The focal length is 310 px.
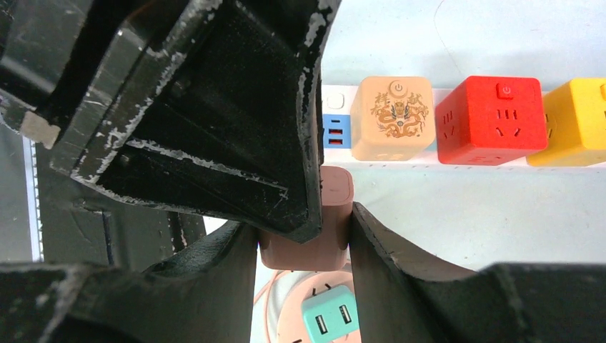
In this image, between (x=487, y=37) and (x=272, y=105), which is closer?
(x=272, y=105)

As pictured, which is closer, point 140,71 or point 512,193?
point 140,71

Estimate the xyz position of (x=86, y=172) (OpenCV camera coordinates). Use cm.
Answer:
(-5.2, 0.0, 7.3)

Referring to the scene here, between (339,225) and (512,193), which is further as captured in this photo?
(512,193)

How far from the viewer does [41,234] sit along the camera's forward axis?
0.290 metres

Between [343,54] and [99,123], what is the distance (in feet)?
1.040

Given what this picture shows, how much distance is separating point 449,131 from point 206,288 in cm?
25.5

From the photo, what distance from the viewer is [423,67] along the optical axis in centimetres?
34.1

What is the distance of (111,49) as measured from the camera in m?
0.052

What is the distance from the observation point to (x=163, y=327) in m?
0.052

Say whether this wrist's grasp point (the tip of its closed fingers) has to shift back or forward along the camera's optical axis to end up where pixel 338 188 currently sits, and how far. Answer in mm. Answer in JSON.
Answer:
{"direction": "back", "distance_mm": 23}

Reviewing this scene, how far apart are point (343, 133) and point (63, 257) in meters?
0.287

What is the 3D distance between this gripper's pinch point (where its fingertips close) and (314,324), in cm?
10.7

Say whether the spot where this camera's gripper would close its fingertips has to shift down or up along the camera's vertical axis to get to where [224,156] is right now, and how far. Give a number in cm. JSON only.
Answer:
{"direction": "up", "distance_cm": 2.2}

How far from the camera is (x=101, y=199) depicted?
29.8 cm

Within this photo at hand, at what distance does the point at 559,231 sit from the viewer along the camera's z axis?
302 mm

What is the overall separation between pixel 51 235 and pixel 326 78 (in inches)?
12.35

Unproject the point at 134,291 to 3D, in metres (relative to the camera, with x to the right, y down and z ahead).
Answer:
(-0.024, 0.017, 0.043)

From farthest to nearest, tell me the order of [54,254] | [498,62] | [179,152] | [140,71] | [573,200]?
[498,62], [573,200], [54,254], [179,152], [140,71]

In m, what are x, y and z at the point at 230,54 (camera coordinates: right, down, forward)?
(-0.016, -0.025, 0.065)

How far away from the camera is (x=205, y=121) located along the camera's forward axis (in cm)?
7.8

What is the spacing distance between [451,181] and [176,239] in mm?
279

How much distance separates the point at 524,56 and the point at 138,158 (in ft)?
1.368

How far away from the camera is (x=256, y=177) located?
9.1cm

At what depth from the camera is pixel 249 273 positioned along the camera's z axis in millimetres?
111

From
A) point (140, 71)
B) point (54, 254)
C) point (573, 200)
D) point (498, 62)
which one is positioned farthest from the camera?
point (498, 62)

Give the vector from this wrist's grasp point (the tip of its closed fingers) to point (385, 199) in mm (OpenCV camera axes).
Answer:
(80, 10, 157)
